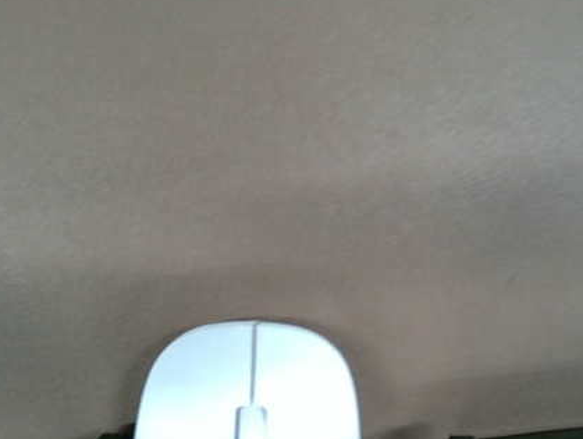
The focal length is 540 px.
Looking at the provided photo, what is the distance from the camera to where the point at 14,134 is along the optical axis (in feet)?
0.47

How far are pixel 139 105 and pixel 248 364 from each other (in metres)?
0.07

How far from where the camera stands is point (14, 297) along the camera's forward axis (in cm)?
14.2

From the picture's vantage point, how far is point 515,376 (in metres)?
0.15

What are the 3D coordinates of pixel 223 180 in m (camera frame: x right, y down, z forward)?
(-0.018, -0.010, 0.146)

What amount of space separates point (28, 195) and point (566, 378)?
15.8cm

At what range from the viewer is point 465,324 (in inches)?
5.86

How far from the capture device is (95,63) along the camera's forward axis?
5.67 inches

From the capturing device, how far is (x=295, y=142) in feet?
0.48

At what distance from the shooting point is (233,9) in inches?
5.75

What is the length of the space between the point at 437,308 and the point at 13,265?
114 mm

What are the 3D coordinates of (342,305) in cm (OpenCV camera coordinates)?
(1.4, 2.4, 14.7)

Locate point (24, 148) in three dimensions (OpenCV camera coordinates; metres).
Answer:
(-0.068, -0.018, 0.143)

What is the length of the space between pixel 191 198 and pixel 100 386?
0.06 meters

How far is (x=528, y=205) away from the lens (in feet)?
0.49

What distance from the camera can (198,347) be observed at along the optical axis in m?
0.13

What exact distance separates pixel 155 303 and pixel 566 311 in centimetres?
11.7

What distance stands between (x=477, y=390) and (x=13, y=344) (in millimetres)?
128
